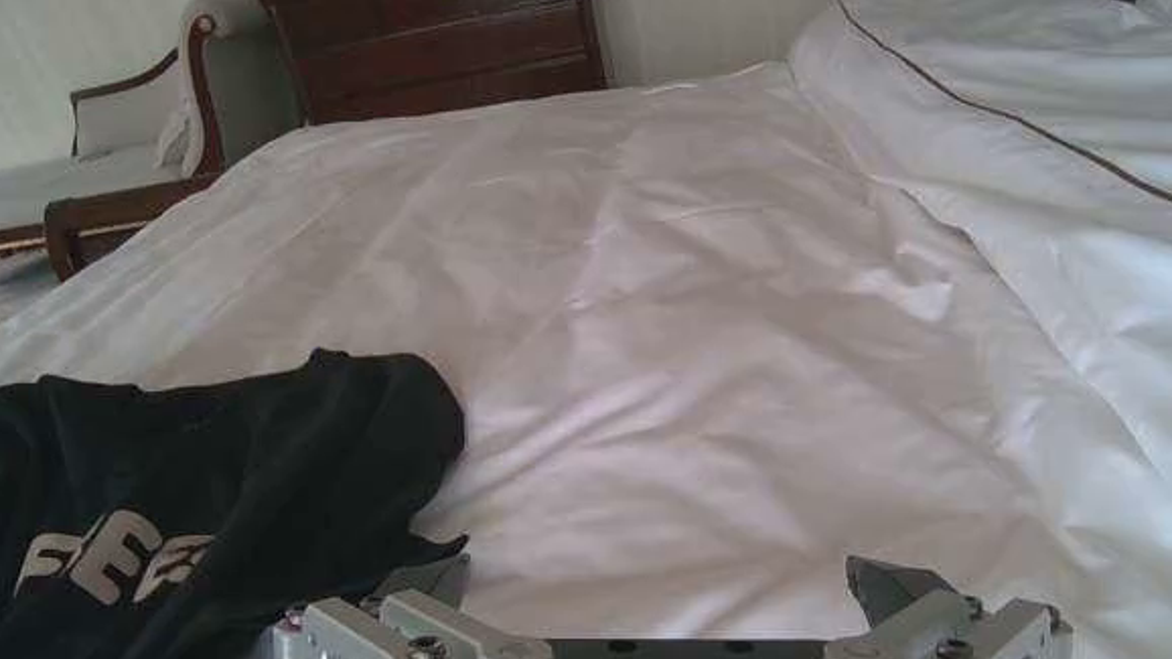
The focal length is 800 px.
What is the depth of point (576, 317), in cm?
65.9
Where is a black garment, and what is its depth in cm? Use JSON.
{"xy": [120, 615], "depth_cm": 44.4}
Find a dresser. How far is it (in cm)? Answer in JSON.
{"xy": [436, 23], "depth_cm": 280.9}
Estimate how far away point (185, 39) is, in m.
2.623
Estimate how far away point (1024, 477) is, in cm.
43.2
